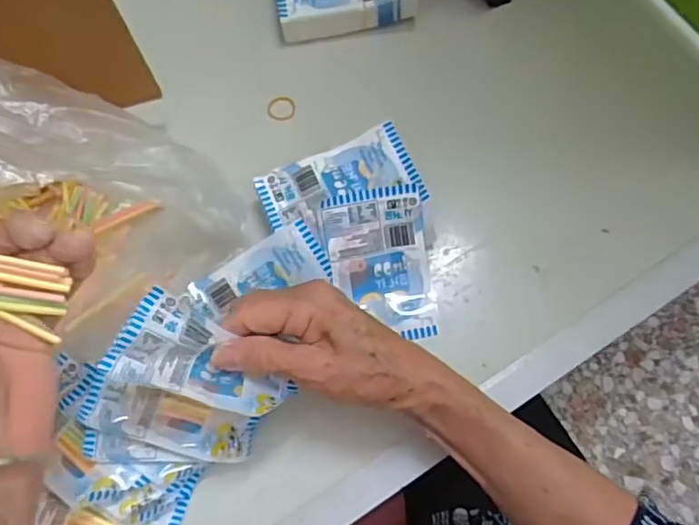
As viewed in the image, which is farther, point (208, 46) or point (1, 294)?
point (208, 46)

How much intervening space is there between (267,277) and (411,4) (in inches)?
9.55

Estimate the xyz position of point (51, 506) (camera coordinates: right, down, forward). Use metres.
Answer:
(-0.176, 0.144, 0.337)

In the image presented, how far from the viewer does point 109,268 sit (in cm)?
40.5

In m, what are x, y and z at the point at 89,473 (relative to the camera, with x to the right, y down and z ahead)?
(-0.156, 0.126, 0.344)

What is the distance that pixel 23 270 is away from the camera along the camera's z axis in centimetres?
27.9

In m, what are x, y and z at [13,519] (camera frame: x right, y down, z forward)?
(-0.147, 0.112, 0.249)

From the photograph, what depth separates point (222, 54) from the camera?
0.49 metres

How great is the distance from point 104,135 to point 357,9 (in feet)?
0.76

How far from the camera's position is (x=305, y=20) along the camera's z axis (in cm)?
45.6

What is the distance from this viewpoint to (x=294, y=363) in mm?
310

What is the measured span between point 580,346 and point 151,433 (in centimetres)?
28.1

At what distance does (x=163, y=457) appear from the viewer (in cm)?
35.0

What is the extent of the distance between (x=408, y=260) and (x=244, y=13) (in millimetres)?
258

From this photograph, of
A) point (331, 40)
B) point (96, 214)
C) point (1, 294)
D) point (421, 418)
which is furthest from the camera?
point (331, 40)

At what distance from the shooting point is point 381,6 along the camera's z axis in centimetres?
45.4

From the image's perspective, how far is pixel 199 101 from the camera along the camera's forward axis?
471 millimetres

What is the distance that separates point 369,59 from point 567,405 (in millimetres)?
757

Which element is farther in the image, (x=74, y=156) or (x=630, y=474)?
(x=630, y=474)

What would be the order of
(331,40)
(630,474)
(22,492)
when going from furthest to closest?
1. (630,474)
2. (331,40)
3. (22,492)

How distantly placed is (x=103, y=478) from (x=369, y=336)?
0.601ft

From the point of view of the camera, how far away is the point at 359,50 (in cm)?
46.6
